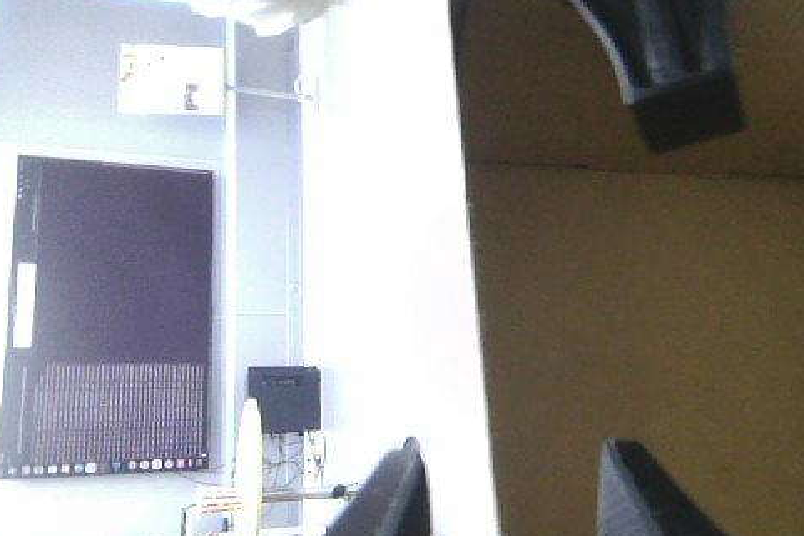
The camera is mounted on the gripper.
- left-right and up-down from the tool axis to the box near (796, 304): 0.105 m right, then 0.039 m down
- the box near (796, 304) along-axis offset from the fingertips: 0.176 m
